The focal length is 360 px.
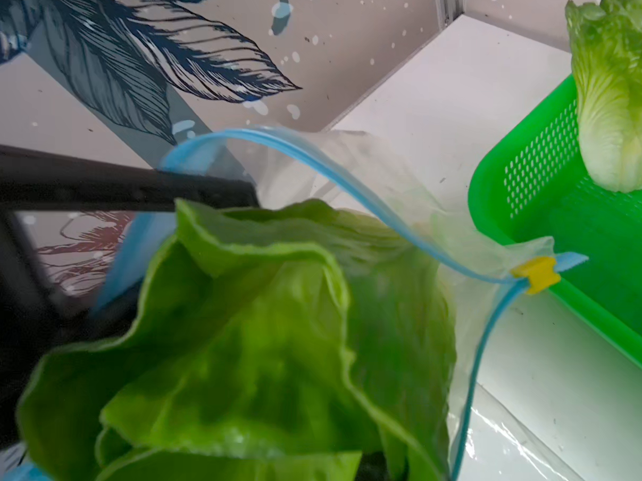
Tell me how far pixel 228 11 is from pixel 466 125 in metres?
0.33

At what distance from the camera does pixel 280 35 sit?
20.11 inches

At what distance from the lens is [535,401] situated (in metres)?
0.29

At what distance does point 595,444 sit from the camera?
0.838 ft

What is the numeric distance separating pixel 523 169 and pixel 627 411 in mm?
216

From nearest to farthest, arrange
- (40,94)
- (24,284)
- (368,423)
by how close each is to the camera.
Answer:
(368,423) < (24,284) < (40,94)

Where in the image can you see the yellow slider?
[536,272]

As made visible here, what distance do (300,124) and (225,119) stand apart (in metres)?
0.12

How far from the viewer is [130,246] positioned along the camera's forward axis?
120mm

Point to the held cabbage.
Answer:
[243,352]

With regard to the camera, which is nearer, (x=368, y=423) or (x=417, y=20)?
(x=368, y=423)

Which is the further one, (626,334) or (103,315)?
(626,334)

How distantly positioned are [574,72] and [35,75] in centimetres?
52.3

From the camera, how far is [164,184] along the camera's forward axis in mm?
113

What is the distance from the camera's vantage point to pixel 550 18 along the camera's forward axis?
1.580ft

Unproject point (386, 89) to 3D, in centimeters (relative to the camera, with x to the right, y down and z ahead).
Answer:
(10.6, -22.3, 54.9)

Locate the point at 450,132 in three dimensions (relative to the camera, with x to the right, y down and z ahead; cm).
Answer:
(17.8, -13.8, 46.0)

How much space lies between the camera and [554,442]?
0.27 m

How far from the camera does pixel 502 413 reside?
29.4 centimetres
